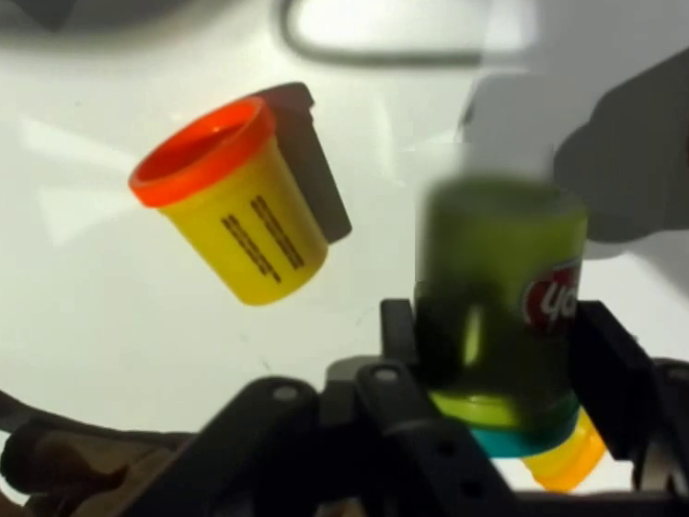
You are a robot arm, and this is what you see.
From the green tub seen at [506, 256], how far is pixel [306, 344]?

approximately 14.7 cm

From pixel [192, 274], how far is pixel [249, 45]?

approximately 9.6 cm

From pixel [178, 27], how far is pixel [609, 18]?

approximately 13.7 cm

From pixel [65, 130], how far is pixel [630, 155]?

approximately 20.0 cm

